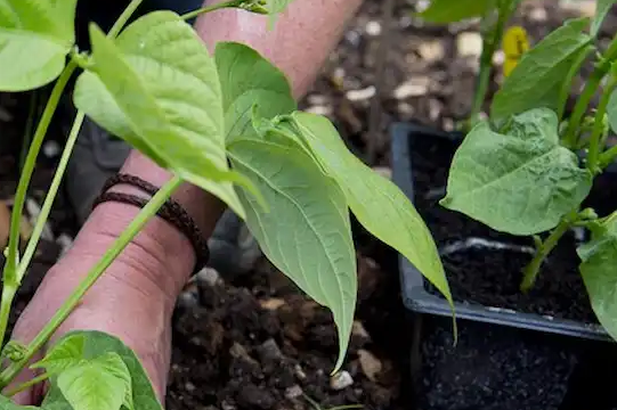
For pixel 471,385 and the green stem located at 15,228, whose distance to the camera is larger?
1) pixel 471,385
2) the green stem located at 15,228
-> 1
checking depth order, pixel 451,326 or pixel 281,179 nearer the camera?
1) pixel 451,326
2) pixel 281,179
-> 2
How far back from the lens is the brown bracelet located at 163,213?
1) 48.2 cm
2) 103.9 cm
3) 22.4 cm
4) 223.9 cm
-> 2
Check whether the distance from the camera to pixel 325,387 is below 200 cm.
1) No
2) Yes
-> 2
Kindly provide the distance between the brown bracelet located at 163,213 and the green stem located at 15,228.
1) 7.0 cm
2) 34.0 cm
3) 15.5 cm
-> 3
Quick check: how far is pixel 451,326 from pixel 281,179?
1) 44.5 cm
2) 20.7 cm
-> 2
